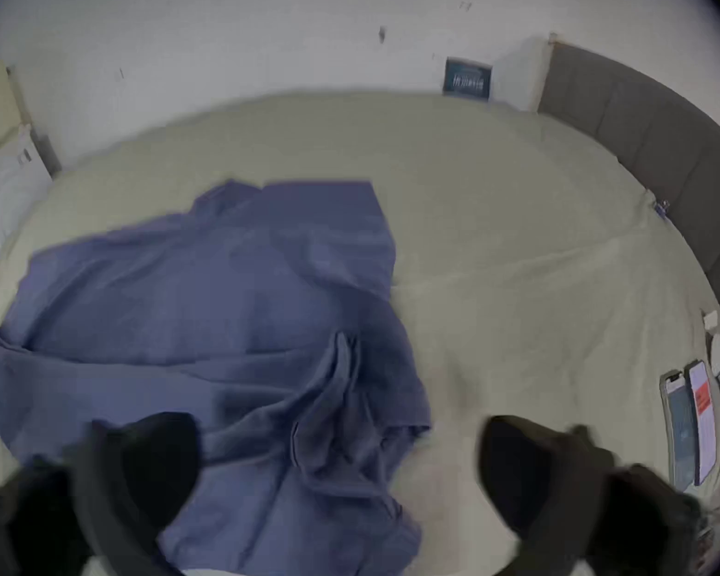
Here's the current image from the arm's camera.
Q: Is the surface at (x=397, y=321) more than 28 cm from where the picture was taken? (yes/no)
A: no
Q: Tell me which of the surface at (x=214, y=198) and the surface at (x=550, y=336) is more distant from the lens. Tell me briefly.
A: The more distant is the surface at (x=214, y=198).
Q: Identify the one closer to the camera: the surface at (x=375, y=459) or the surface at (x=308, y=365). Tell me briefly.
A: Closer: the surface at (x=375, y=459)
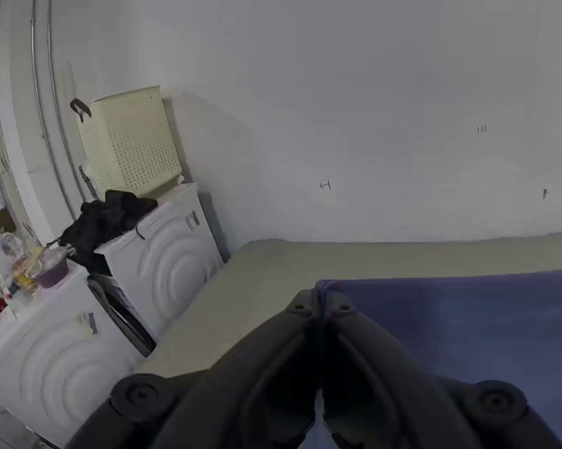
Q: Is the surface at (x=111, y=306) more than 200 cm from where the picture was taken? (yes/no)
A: no
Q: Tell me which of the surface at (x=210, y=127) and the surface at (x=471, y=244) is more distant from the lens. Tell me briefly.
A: The more distant is the surface at (x=210, y=127).
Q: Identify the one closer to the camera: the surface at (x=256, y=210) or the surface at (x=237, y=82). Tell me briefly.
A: Closer: the surface at (x=237, y=82)
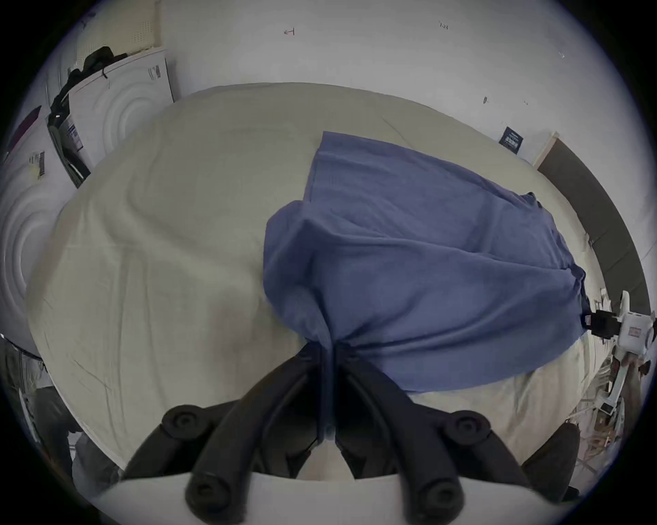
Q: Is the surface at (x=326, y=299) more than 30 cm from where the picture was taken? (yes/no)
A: no
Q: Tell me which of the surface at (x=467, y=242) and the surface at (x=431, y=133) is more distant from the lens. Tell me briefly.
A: The more distant is the surface at (x=431, y=133).
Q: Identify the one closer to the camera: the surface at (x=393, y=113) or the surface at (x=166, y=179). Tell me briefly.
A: Closer: the surface at (x=166, y=179)
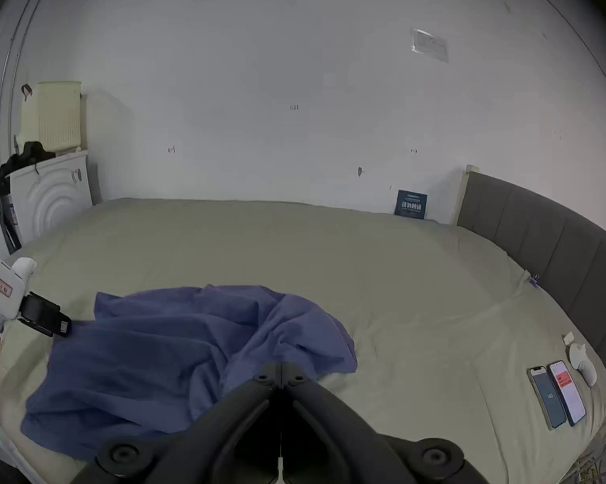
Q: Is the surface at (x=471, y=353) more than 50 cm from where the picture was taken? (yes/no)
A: no
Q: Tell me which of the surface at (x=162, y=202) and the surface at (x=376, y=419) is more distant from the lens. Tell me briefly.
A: The more distant is the surface at (x=162, y=202).
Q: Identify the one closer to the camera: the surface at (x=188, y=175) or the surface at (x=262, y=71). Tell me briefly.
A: Closer: the surface at (x=262, y=71)
